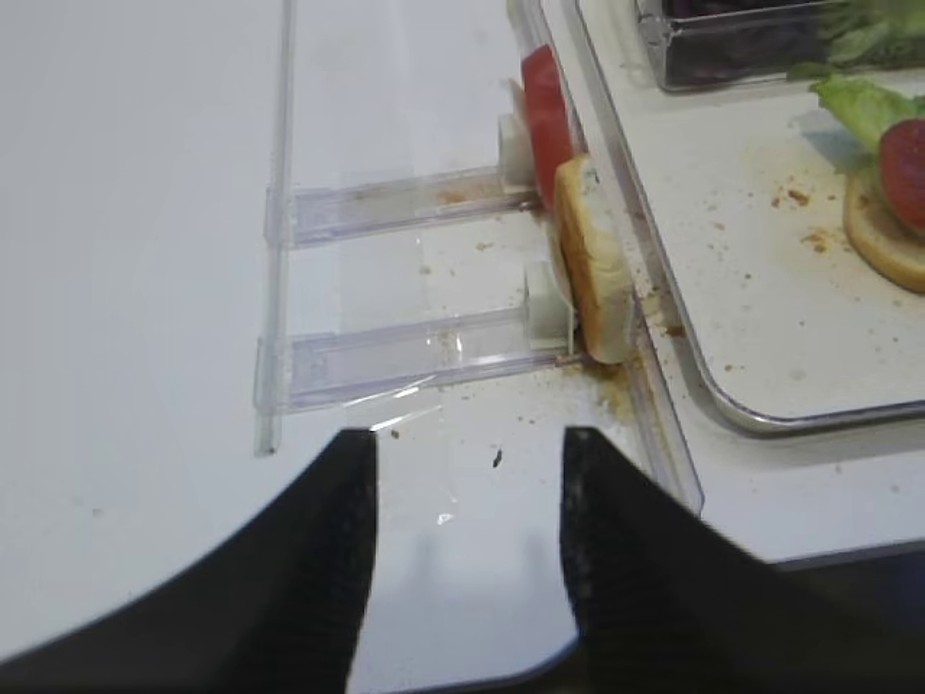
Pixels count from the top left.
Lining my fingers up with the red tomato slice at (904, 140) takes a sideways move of 20 cm to the right.
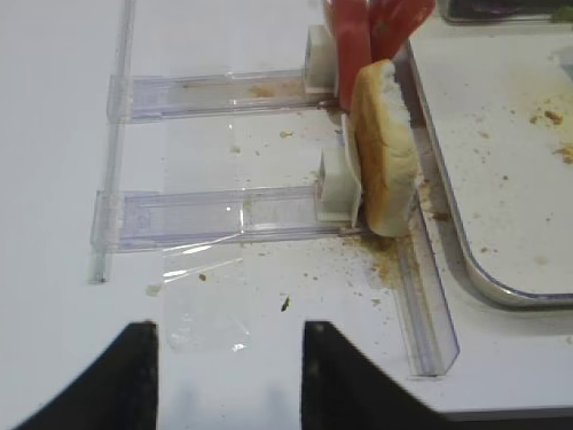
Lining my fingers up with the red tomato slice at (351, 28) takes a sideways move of 7 cm to the right.
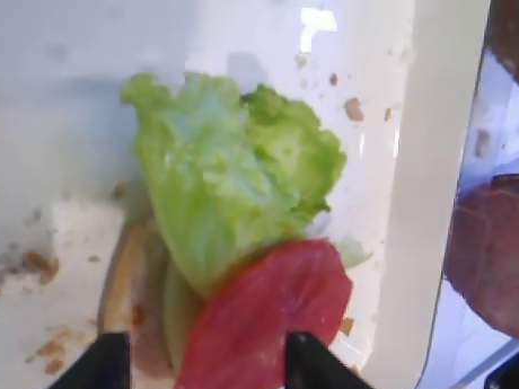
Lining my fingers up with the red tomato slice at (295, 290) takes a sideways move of 3 cm to the right.
